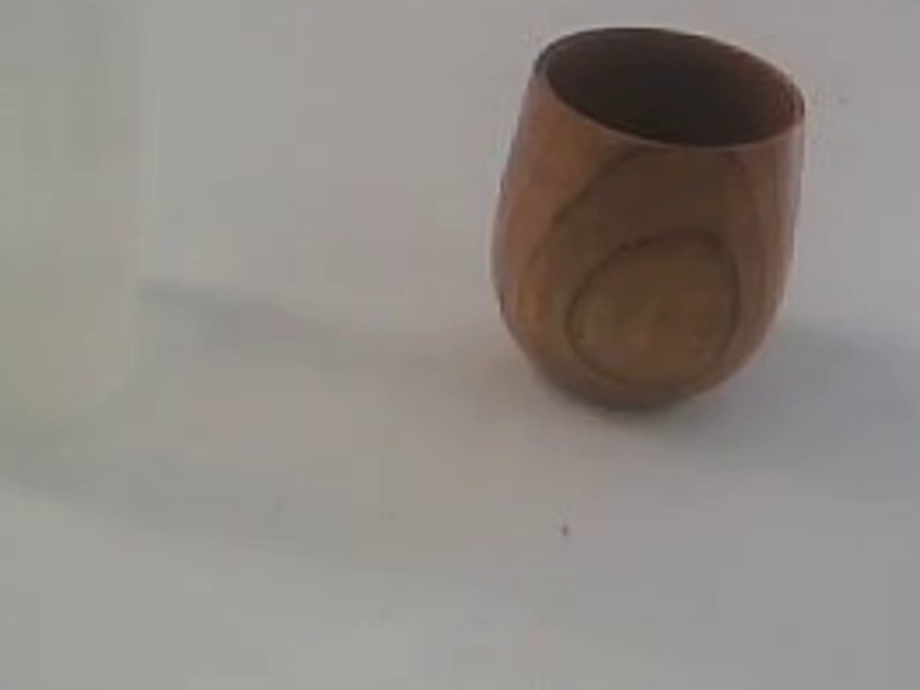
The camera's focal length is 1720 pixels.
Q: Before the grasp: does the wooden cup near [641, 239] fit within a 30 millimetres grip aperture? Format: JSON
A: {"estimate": false}
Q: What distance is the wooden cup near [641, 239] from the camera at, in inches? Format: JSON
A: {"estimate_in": 15.4}
